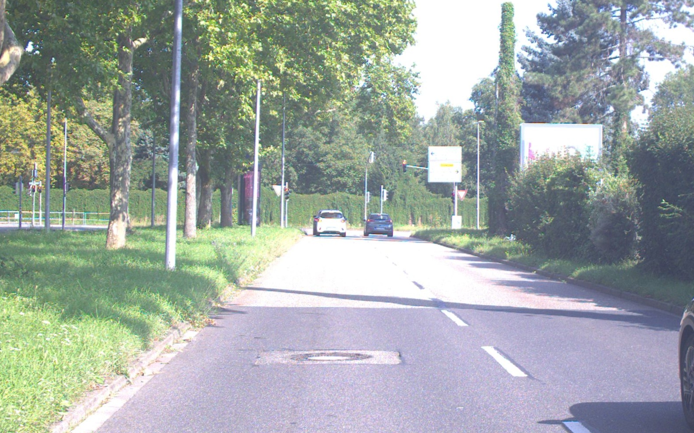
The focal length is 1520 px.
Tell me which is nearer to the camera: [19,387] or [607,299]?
[19,387]

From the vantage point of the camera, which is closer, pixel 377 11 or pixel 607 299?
pixel 607 299

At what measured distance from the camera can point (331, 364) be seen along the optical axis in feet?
49.6

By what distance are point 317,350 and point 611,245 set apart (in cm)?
1873

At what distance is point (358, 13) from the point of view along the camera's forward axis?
38.0 metres

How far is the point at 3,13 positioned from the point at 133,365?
9729 mm

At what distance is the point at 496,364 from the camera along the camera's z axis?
15248mm

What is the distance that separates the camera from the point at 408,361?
1538 cm

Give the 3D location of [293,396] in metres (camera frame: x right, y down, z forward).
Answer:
(-0.44, 1.47, 12.49)

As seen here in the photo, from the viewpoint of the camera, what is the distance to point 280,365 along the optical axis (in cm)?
1517

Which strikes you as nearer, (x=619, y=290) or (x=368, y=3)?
(x=619, y=290)

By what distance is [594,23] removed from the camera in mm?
73774

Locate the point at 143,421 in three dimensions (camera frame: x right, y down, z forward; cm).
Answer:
(-147, 148, 1103)

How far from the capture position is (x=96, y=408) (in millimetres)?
10968

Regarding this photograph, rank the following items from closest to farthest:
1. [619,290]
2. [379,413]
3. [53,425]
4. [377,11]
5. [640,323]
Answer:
1. [53,425]
2. [379,413]
3. [640,323]
4. [619,290]
5. [377,11]

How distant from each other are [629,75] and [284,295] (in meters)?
54.5

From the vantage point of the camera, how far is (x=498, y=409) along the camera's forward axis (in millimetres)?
11661

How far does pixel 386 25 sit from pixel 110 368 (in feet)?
83.8

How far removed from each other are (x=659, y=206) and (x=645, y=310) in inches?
228

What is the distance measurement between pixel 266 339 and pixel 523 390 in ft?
17.9

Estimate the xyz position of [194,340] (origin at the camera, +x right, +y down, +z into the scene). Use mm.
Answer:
(-1736, 1411, 17379)

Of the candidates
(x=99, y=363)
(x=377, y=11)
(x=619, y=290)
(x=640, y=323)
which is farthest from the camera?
(x=377, y=11)

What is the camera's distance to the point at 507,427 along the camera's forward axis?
10.8m
